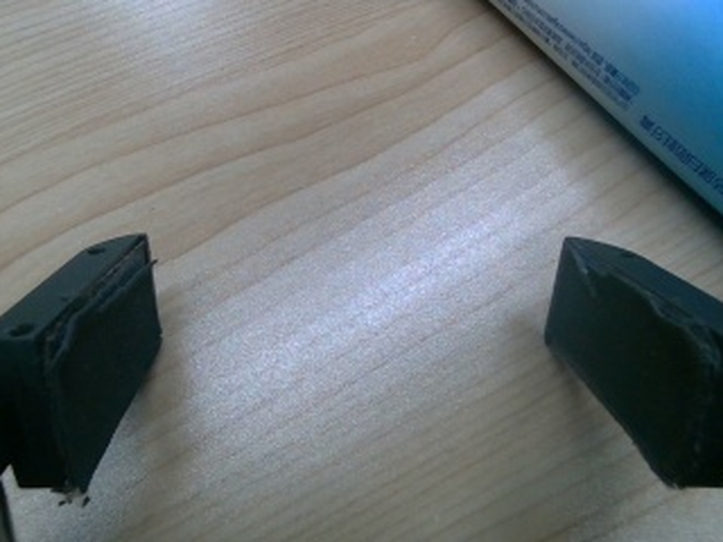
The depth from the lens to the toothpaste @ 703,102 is 110 millimeters.
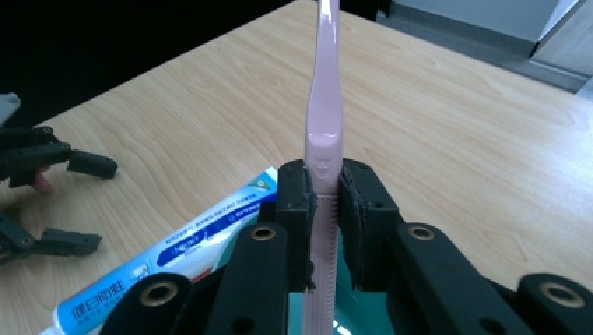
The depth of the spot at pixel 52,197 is 307 millimeters.
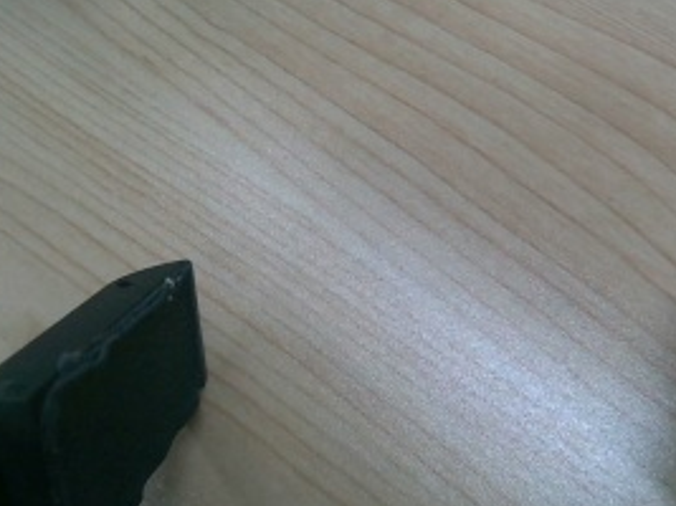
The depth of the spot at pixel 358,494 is 90 millimeters.
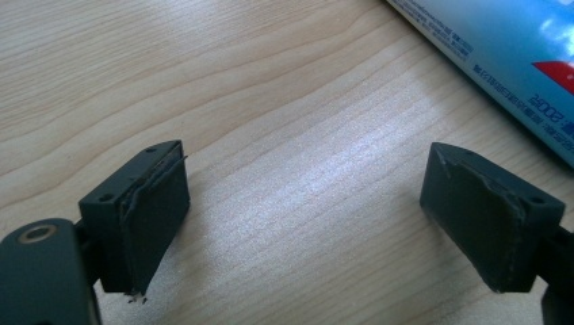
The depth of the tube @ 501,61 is 108 millimeters.
